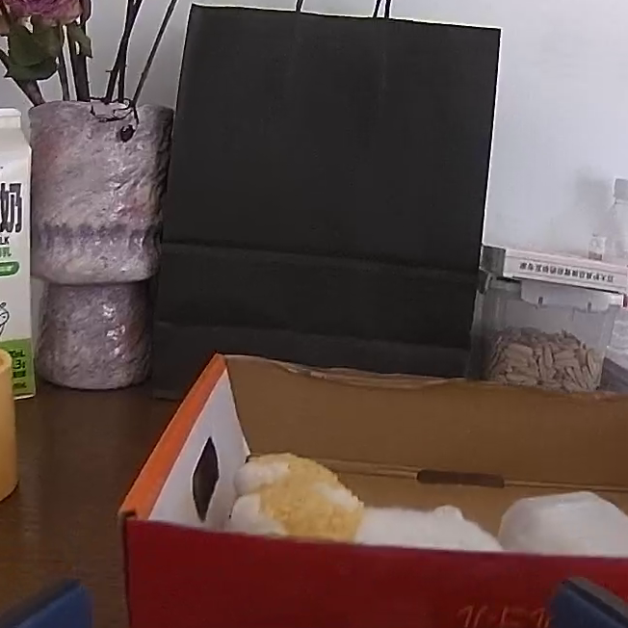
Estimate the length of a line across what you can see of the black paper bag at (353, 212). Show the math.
Actual size ≈ 24.7 cm
Endpoints: (167, 194), (481, 225)
Size in the image = √((481 − 167)² + (225 − 194)²) = 316 px
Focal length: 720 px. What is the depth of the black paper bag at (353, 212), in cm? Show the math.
Distance from the camera = focal length × actual size / size in the image = 720 × 24.7 / 316 = 56.3 cm
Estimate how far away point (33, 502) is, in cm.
38.6
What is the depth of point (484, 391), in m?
0.446
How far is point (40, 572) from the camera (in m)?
0.318
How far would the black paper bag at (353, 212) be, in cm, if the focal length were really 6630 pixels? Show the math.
Distance from the camera = focal length × actual size / size in the image = 6630 × 24.7 / 316 = 518.2 cm
